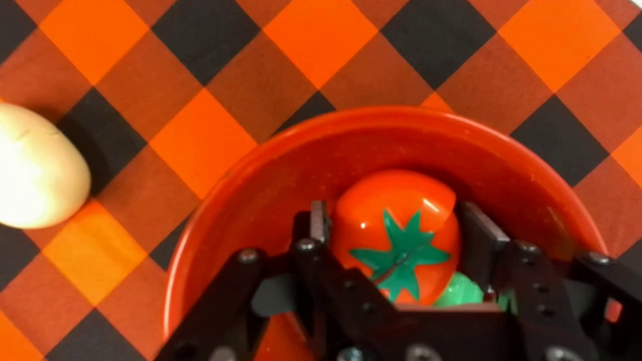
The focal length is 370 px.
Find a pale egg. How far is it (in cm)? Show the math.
Position in the image: (40, 171)
Edges: (45, 118), (45, 227)
Span in pixels = 227 - 118 = 109 px
True span ≈ 4.9 cm
Depth = focal length × true span / span in pixels = 370 × 4.9 / 109 = 16.6 cm
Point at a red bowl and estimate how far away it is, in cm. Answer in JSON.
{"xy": [281, 190], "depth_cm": 15.0}
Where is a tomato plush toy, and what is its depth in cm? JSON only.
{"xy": [396, 237], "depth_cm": 14.2}
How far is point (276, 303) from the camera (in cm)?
11.7
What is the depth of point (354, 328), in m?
0.08
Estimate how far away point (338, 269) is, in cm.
10.6
